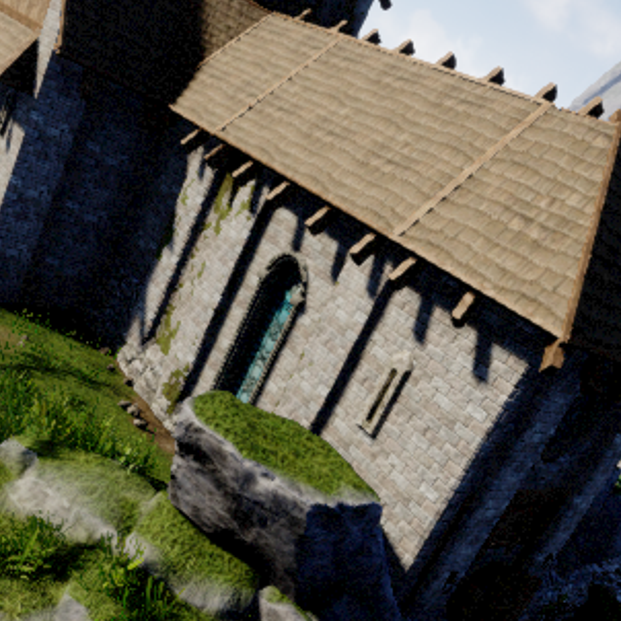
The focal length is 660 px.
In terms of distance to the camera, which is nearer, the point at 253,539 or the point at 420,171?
the point at 253,539

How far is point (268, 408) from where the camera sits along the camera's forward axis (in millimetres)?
12983

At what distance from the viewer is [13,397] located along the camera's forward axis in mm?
12552

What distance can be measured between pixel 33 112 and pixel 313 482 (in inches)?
457

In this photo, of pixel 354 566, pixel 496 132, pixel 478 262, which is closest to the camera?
pixel 354 566

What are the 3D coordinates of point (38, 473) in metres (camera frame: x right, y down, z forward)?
(-3.60, 2.23, 8.99)

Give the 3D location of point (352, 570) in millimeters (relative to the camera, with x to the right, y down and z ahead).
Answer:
(593, 3583, 8644)

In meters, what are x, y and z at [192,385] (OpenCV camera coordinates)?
(-2.57, 1.74, 14.90)

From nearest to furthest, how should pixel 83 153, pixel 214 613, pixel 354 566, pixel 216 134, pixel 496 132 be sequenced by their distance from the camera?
pixel 214 613, pixel 354 566, pixel 496 132, pixel 216 134, pixel 83 153

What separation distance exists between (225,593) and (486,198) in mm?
7132

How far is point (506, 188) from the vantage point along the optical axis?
1063 cm

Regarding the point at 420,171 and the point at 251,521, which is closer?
the point at 251,521

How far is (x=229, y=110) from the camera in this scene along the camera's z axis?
51.0ft

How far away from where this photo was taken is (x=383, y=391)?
10941 millimetres

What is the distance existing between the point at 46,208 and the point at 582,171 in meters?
12.2

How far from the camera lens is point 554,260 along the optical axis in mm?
9284

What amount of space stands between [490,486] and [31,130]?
12.5m

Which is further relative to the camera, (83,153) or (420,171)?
(83,153)

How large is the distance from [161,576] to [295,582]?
167 cm

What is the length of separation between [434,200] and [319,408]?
4.09 metres

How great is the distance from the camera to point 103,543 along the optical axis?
26.2ft

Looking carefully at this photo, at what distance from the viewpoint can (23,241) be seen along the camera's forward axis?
1666 cm

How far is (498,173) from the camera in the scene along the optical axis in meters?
10.9
